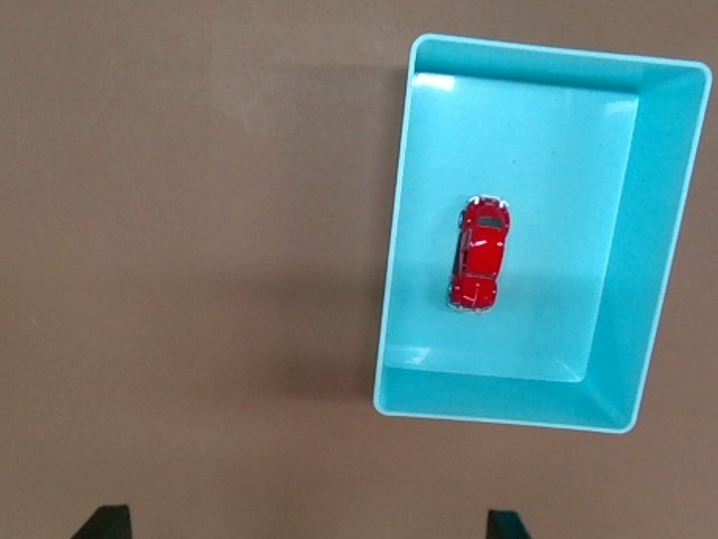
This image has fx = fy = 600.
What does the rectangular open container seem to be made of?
Smooth plastic

I want the one farther from the camera, the surface at x=505, y=528 or the surface at x=692, y=312.
the surface at x=692, y=312

From the camera, how far is the surface at x=172, y=221? Round it.
roughly 24 inches

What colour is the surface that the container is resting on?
The surface is brown.

How distant is the surface at x=505, y=528 from the box at x=662, y=242? Round it.
roughly 18 inches

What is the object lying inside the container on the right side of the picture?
A toy car

ok so the surface at x=399, y=343 and the box at x=662, y=242, which one is further away from the camera in this shot
the surface at x=399, y=343

